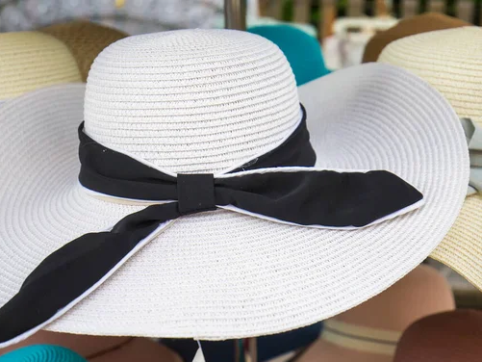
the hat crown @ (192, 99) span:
16.1 cm
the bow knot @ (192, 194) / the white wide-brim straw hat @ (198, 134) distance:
4.5 cm
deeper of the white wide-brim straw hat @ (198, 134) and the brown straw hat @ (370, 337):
the brown straw hat
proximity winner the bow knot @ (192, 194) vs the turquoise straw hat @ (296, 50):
the bow knot
